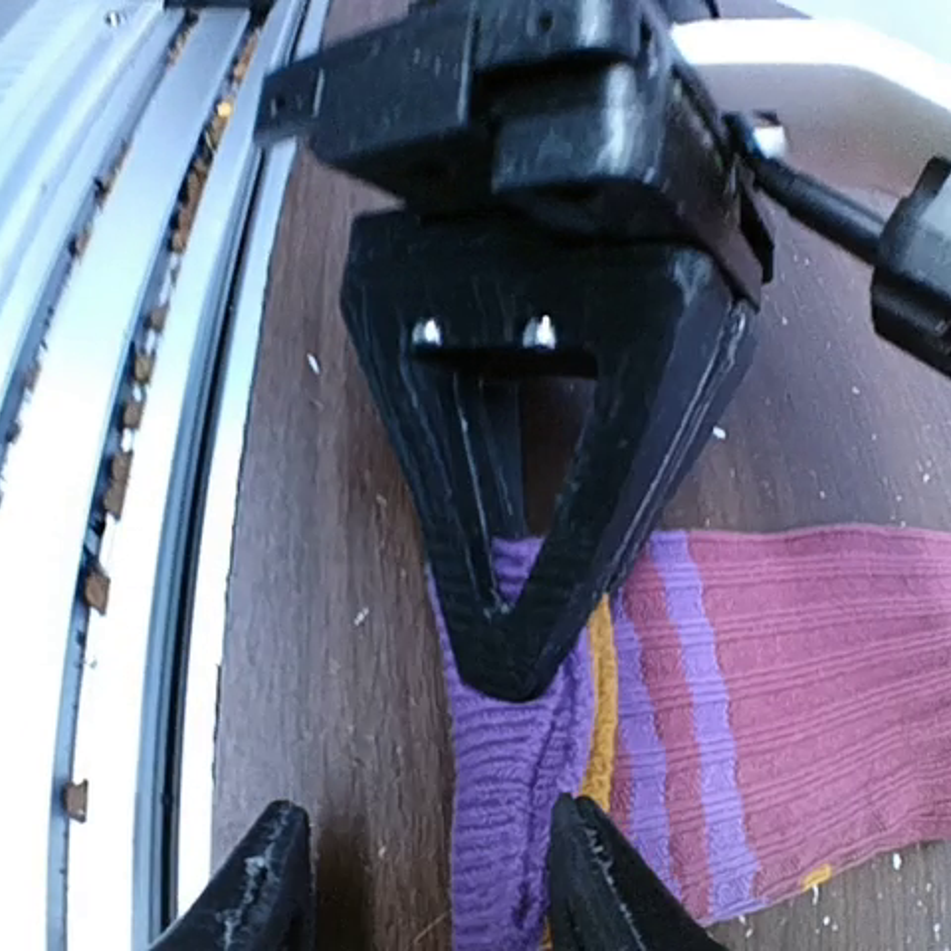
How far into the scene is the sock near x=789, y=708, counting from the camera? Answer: The camera is 12.8 centimeters from the sock near x=789, y=708.
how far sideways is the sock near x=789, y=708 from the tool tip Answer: My estimate is 8.0 centimeters to the right.
